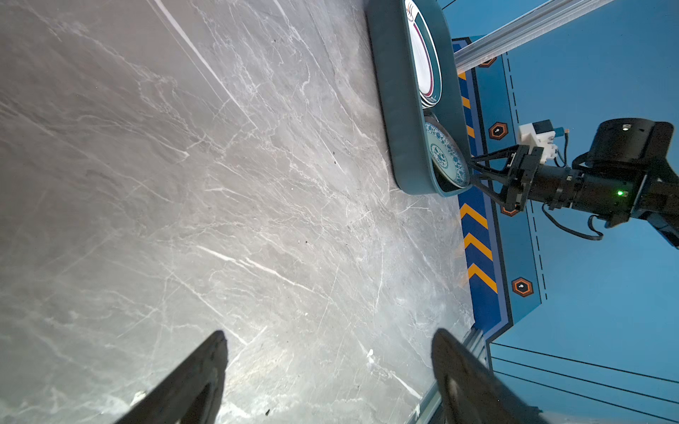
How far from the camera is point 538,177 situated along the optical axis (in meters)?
0.39

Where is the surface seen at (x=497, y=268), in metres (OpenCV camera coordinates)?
(0.456, 0.156, 0.653)

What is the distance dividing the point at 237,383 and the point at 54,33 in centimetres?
24.8

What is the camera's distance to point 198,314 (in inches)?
6.87

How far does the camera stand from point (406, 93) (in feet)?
1.17

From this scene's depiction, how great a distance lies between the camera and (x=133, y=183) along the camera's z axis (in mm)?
156

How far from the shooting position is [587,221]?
1.763ft

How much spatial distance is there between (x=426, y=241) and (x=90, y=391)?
47.4 centimetres

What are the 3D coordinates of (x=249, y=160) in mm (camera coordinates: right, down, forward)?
(-76, -41, 219)

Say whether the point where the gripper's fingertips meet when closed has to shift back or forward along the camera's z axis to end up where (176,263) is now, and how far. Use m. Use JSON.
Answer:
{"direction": "forward", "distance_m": 0.073}

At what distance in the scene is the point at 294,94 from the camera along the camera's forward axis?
0.885ft

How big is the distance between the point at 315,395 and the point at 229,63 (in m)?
0.31

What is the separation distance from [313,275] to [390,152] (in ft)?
0.83

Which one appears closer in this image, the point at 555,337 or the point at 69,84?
the point at 69,84

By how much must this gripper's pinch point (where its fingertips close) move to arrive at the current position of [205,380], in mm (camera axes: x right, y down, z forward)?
(-39, -1, -23)

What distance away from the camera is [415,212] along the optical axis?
0.46 m

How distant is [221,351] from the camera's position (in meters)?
0.09

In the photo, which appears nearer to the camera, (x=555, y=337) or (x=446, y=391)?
(x=446, y=391)

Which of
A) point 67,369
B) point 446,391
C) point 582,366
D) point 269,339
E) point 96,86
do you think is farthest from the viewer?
point 582,366

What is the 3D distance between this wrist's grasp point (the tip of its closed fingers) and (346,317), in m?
0.20

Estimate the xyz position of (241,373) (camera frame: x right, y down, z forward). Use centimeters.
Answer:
(-7.3, 12.5, 19.2)

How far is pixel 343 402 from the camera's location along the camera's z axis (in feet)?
0.88

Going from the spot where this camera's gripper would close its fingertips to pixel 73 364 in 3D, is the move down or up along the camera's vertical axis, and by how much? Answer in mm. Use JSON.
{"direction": "down", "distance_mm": 30}

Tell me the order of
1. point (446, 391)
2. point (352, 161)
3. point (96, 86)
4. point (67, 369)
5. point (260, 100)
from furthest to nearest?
point (352, 161) → point (260, 100) → point (96, 86) → point (67, 369) → point (446, 391)

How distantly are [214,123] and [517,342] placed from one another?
32.77 inches

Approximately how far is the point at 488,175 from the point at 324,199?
320mm

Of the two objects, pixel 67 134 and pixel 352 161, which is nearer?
pixel 67 134
